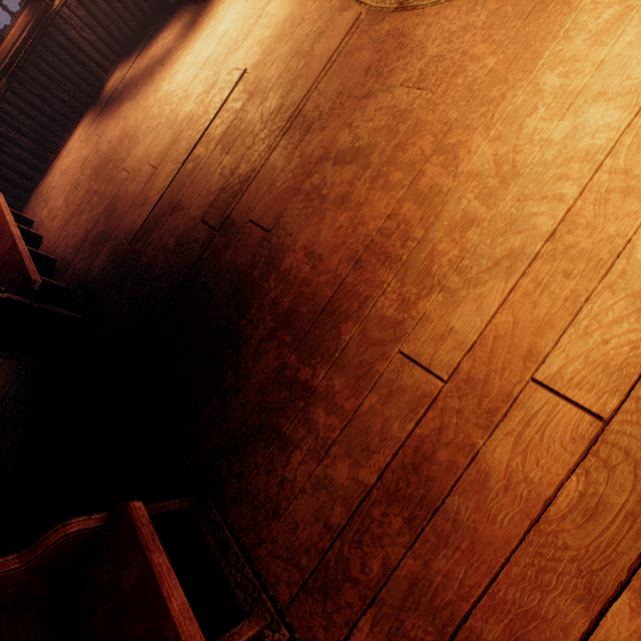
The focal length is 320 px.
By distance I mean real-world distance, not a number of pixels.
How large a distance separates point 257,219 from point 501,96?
1.58 metres

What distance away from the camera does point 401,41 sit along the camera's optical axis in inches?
84.7

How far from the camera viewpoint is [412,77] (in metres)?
2.00

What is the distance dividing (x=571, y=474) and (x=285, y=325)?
140cm

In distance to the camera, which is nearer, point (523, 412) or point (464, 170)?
point (523, 412)

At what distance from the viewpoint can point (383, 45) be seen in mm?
2225

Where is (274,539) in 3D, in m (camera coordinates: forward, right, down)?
(1.51, -0.21, 1.03)

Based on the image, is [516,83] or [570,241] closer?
[570,241]

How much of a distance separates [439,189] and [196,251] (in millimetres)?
1803

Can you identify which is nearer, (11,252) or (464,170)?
(464,170)

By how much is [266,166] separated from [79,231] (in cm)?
273

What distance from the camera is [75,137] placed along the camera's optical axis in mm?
4930

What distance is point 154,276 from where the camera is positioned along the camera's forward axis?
268cm

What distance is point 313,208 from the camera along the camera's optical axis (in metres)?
2.05

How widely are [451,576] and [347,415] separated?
0.69 meters

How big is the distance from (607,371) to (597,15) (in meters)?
1.74

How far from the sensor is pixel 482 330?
136cm

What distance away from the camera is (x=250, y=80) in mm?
2938

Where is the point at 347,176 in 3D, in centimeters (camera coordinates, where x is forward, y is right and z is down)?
(200, 17, -90)

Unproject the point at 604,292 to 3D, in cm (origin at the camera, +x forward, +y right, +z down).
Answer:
(120, 107, -10)

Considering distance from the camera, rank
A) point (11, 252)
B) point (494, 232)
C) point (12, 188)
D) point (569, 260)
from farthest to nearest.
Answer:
point (12, 188), point (11, 252), point (494, 232), point (569, 260)

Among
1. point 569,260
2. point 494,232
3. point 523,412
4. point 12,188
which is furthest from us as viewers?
point 12,188

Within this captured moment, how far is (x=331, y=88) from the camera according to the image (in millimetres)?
2350
